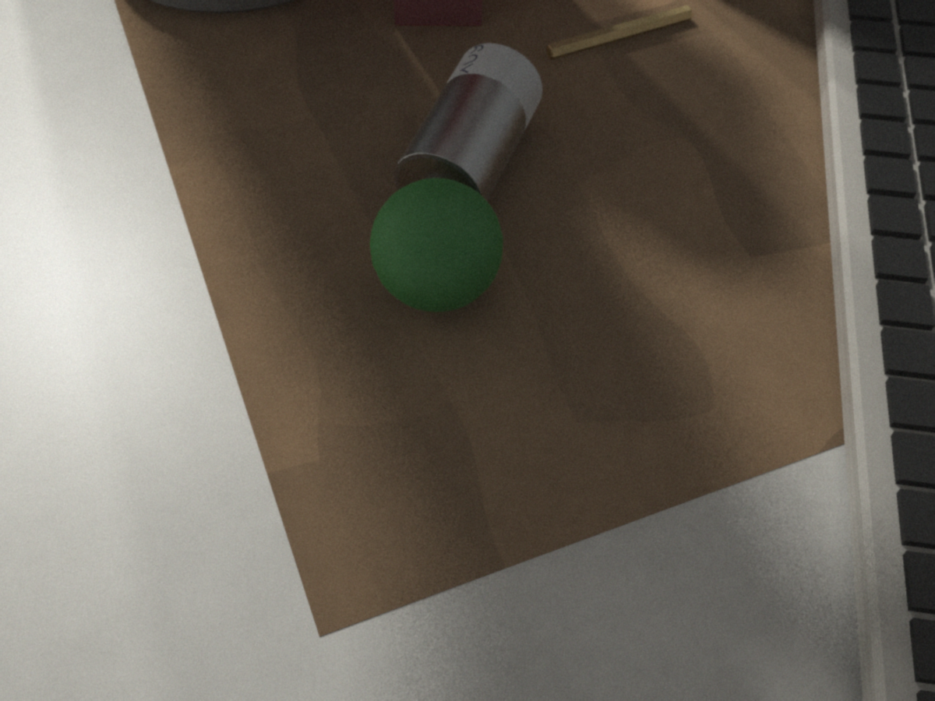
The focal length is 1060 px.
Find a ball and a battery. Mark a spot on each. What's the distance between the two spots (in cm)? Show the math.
Ball: pixel (436, 244), depth: about 32.0 cm
Battery: pixel (474, 121), depth: about 36.0 cm
Gap in the image plane: about 4.7 cm
Depth gap = 36.0 - 32.0 = 4.0 cm
Total distance = sqrt(gap in the image plane^2 + depth gap^2) = sqrt(4.7^2 + 4.0^2) = 6.2 cm
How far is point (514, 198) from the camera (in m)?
0.383
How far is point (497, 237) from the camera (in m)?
0.333
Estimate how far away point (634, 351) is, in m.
0.345
